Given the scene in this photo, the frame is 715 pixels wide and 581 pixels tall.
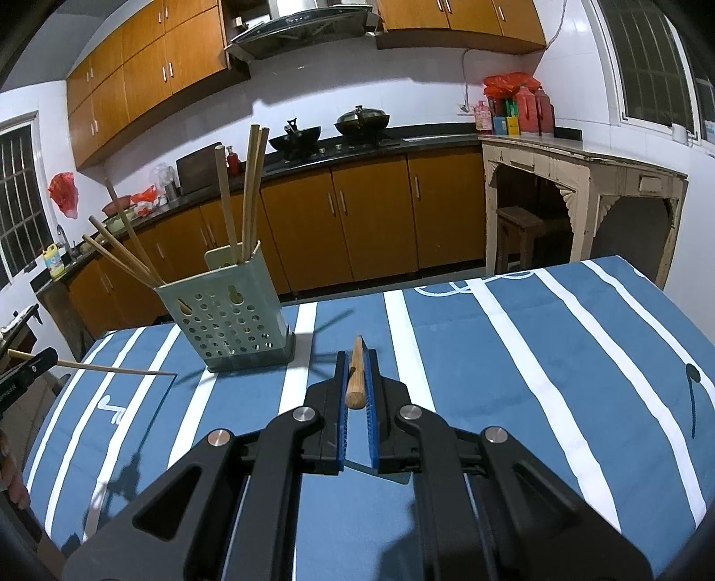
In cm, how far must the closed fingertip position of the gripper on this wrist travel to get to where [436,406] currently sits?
15.9

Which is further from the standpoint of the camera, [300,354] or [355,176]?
[355,176]

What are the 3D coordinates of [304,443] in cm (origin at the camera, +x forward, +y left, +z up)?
(6.7, 1.5, -4.2)

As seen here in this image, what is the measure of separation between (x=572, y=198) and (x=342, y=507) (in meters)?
0.912

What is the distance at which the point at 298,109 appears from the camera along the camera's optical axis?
1551 millimetres

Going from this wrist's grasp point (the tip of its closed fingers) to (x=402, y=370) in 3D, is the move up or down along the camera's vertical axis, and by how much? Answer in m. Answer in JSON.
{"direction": "down", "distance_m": 0.052}

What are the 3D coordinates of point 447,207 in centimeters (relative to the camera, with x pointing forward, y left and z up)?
(137.8, -48.1, 44.2)

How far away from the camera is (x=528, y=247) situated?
3.313 ft

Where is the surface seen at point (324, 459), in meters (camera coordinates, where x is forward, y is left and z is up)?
(0.060, 0.008, -0.043)

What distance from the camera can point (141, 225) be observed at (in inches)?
52.76

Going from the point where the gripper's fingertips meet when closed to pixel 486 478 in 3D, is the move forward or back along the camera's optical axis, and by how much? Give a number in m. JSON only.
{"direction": "back", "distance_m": 0.079}

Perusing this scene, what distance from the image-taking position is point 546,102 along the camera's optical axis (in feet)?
3.839

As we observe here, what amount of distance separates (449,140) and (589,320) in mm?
1313

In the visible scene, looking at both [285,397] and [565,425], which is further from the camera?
[285,397]

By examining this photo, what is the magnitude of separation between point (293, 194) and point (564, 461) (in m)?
1.429

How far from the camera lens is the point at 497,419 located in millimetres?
215

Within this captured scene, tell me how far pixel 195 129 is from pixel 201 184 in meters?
0.451

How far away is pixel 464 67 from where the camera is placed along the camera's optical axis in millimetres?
1366

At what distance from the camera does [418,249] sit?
151.6 centimetres

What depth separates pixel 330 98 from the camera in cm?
152.0

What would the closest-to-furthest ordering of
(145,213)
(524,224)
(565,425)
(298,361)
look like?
(565,425) < (298,361) < (524,224) < (145,213)

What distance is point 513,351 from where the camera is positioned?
0.921ft

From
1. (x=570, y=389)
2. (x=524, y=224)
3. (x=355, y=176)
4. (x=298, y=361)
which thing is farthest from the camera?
(x=355, y=176)

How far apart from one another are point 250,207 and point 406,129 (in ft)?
5.878

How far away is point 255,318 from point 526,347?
319 mm

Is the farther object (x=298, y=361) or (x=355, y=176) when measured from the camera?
(x=355, y=176)

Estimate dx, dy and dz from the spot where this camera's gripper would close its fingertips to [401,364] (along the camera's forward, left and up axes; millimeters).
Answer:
(173, -50, -47)
